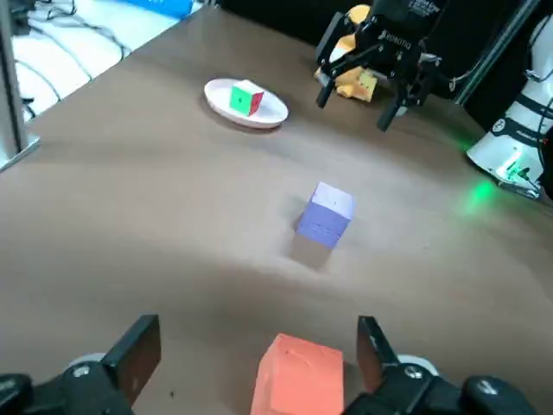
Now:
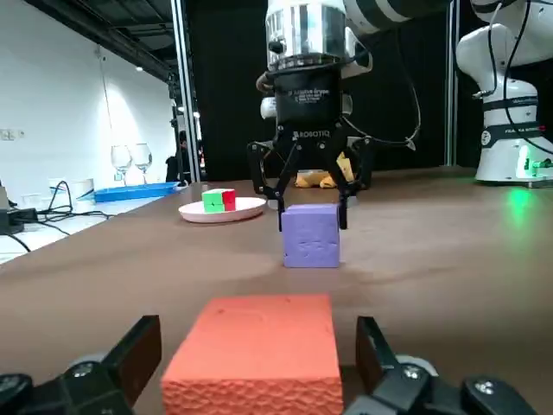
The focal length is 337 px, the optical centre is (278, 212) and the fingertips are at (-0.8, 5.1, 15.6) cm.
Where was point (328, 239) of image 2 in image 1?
[336, 232]
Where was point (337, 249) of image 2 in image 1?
[338, 238]
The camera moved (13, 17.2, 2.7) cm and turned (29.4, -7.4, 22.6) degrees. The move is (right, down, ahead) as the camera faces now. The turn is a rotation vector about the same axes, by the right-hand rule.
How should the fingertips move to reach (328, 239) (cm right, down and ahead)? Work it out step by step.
Same point in image 1: (336, 232)
Lens distortion: small
Without the rotation = (336, 232) rotated by (-29.4, 7.4, -22.6) degrees = (438, 387)
Disparity in y = 387 - 239 = 148 px
Pixels from centre = 387 - 212 = 175 px
Depth = (focal length × move down - pixels from centre × move ahead) / disparity = (337 × 17.2 - 175 × 2.7) / 148 = (5796.4 - 472.5) / 148 = 5323.9 / 148 = 36.0 cm
Right of the camera = (x - centre x) × depth / focal length = (328 - 278) × 36.0 / 337 = 5.3 cm
Down from the camera = (y - centre y) × depth / focal length = (239 - 212) × 36.0 / 337 = 2.9 cm
From the fingertips = (right, down, depth) - fingertips = (5.3, 2.9, 36.0) - (-0.8, 5.1, 15.6) = (6.1, -2.2, 20.4) cm
Is that point where the fingertips would close? no
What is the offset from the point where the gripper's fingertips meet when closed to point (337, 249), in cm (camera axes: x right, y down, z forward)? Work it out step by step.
Same point in image 1: (338, 238)
Lens distortion: small
Without the rotation = (338, 238) rotated by (-29.4, 7.4, -22.6) degrees = (445, 393)
Disparity in y = 393 - 249 = 144 px
Pixels from centre = 393 - 212 = 181 px
Depth = (focal length × move down - pixels from centre × move ahead) / disparity = (337 × 17.2 - 181 × 2.7) / 144 = (5796.4 - 488.7) / 144 = 5307.7 / 144 = 36.9 cm
Right of the camera = (x - centre x) × depth / focal length = (337 - 278) × 36.9 / 337 = 6.5 cm
Down from the camera = (y - centre y) × depth / focal length = (249 - 212) × 36.9 / 337 = 4.1 cm
From the fingertips = (right, down, depth) - fingertips = (6.5, 4.1, 36.9) - (-0.8, 5.1, 15.6) = (7.3, -1.0, 21.3) cm
Is that point where the fingertips would close? no
